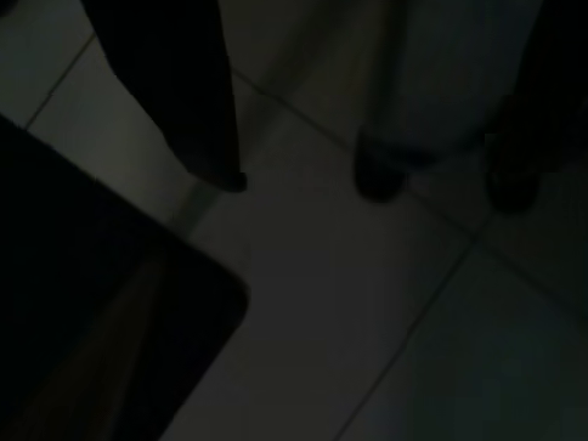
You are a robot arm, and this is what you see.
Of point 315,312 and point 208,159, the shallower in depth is point 208,159.
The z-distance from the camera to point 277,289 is 25.5 inches.
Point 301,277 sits 25.4 inches from the camera.
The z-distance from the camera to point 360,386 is 25.4 inches.
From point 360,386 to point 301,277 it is 6.7 inches.
